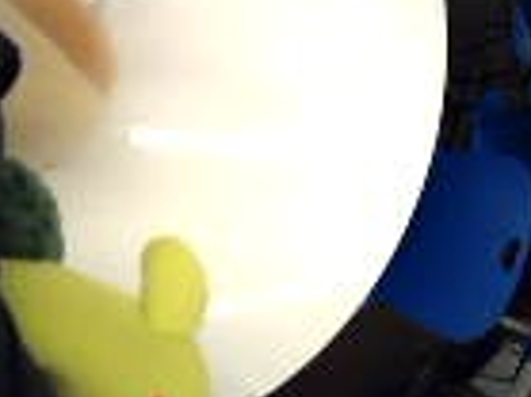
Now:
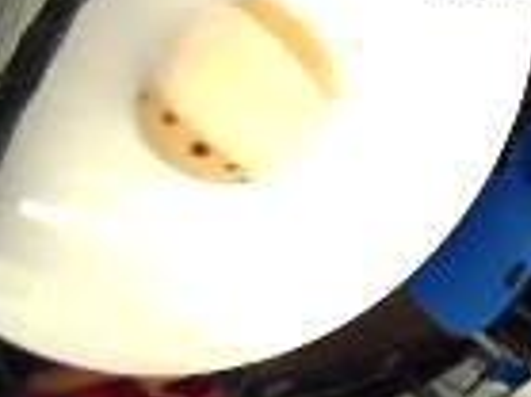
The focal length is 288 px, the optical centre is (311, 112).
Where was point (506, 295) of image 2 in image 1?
[510, 275]
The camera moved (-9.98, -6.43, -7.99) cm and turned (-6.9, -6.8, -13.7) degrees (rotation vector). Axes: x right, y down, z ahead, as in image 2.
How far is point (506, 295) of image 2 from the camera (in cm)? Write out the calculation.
Match in image 1: (510, 275)
Lens distortion: too large to triangulate
Depth by eye ≈ 51.2 cm
